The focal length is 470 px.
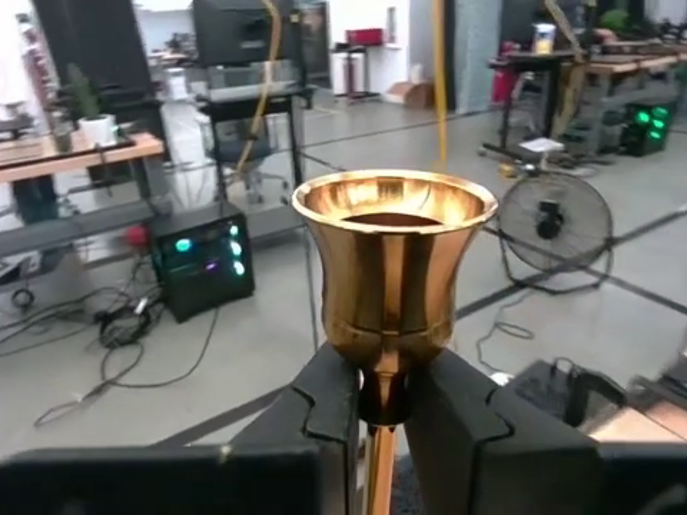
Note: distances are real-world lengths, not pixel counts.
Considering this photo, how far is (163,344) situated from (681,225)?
3319 millimetres

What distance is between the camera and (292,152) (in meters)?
3.10

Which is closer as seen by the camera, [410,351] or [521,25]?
[410,351]

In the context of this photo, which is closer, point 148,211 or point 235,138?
point 148,211

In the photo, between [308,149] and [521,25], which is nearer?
[521,25]

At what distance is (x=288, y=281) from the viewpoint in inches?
105.46

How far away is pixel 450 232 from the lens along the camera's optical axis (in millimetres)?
72

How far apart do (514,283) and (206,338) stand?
165.1cm

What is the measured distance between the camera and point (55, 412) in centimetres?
179.8

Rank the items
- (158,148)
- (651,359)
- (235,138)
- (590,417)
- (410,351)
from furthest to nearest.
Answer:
1. (235,138)
2. (158,148)
3. (651,359)
4. (590,417)
5. (410,351)

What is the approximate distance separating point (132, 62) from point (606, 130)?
4.58 m

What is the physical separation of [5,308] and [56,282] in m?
0.30

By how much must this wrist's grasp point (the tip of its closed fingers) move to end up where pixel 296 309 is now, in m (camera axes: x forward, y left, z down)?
(2.290, 0.251, 0.251)

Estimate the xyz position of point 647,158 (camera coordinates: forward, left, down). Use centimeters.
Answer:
(450.5, -292.3, -95.7)

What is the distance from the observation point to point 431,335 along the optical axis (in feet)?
0.27

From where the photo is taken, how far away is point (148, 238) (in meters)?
2.25

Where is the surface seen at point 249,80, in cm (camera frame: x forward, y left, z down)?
(263.7, 53.9, -101.0)

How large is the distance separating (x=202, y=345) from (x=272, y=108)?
1425mm

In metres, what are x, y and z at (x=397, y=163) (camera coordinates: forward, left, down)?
(4.590, -0.523, -0.922)

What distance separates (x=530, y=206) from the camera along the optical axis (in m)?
2.49

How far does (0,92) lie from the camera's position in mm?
2427

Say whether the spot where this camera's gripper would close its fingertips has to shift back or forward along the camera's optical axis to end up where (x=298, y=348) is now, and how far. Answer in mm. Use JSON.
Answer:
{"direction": "forward", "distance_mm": 1995}

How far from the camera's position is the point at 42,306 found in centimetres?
251.7

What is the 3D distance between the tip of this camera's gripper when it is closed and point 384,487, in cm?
3.1

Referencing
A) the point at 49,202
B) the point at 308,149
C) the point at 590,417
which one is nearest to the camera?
the point at 590,417

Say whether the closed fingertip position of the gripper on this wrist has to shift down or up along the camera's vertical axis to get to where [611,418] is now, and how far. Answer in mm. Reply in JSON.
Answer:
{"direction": "down", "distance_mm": 116}

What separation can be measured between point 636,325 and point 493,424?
2511 mm
